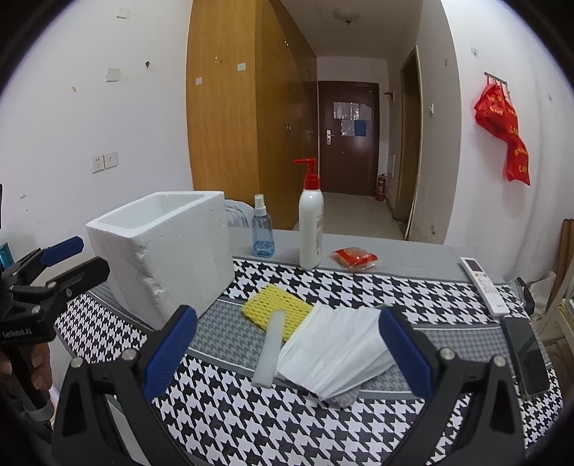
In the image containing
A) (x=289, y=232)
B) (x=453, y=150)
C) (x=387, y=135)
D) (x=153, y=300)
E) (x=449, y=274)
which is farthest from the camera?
(x=387, y=135)

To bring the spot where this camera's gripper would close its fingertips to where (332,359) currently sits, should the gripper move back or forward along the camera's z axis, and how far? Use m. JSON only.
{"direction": "forward", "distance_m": 0.070}

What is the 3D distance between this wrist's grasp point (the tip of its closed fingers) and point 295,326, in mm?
160

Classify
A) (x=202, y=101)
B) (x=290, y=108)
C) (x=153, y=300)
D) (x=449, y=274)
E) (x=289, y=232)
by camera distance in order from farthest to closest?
(x=290, y=108), (x=202, y=101), (x=289, y=232), (x=449, y=274), (x=153, y=300)

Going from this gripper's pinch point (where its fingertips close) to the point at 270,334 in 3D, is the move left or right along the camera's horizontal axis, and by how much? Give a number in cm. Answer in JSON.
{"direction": "left", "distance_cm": 2.2}

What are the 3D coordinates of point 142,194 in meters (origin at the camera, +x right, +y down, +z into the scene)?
(-0.906, -0.313, 1.137)

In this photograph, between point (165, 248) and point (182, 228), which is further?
point (182, 228)

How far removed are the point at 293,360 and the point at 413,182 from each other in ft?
9.061

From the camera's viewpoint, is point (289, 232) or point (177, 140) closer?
point (289, 232)

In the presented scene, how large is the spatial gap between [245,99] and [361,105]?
268.6 centimetres

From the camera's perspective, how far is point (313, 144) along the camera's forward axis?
10.358ft

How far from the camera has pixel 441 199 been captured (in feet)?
3.963

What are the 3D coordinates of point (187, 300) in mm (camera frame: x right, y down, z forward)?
(-135, 77, 271)

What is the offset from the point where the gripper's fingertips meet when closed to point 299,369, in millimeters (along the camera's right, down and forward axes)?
(11, 96, 76)

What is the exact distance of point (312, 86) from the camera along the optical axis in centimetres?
272.0

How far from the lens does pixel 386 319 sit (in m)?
0.097

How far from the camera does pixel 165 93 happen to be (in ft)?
3.511

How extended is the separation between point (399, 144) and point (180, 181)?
257.4 cm

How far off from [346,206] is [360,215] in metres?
0.400

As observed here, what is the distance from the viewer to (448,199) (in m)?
1.096

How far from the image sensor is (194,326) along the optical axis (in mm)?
102

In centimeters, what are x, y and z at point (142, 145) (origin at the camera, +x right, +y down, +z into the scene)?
(-89.8, -60.9, 104.3)

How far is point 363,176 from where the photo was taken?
352.2cm

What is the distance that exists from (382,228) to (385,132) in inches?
73.33

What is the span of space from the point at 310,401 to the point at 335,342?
72 mm

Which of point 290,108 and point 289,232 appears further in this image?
point 290,108

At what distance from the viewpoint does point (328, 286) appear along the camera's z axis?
0.364m
